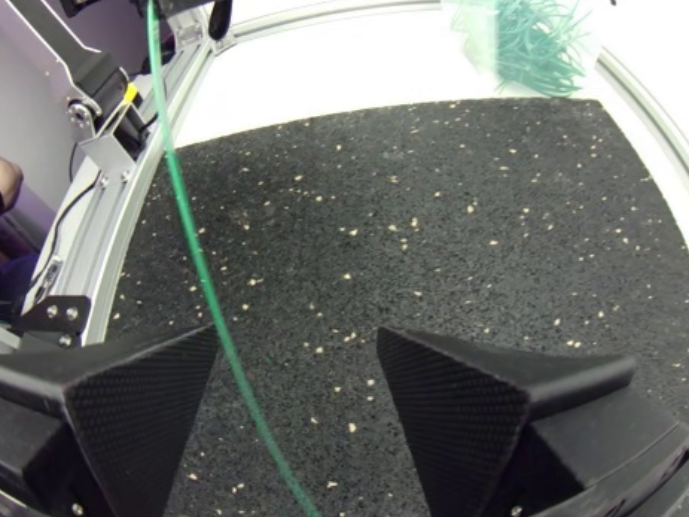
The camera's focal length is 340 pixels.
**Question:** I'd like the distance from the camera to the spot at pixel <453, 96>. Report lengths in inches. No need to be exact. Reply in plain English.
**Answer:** The camera sees the spot at pixel <453, 96> at a depth of 14 in.

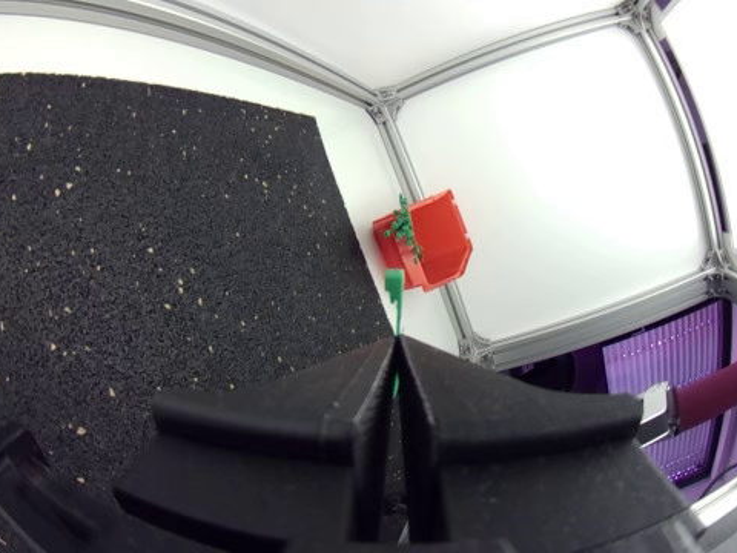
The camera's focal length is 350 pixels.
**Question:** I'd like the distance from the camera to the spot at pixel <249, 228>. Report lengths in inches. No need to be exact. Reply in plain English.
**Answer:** The camera sees the spot at pixel <249, 228> at a depth of 13 in.

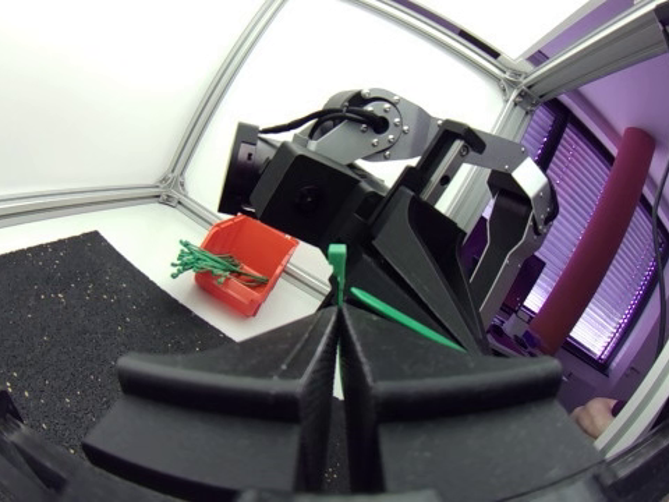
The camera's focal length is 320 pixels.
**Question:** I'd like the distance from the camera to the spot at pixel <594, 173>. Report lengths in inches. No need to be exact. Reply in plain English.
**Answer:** The camera sees the spot at pixel <594, 173> at a depth of 86 in.

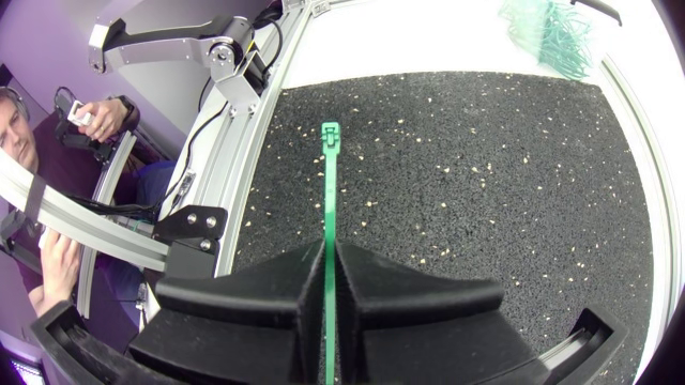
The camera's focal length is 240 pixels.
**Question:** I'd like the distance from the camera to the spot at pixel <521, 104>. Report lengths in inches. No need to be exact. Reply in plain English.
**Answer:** The camera sees the spot at pixel <521, 104> at a depth of 9 in.

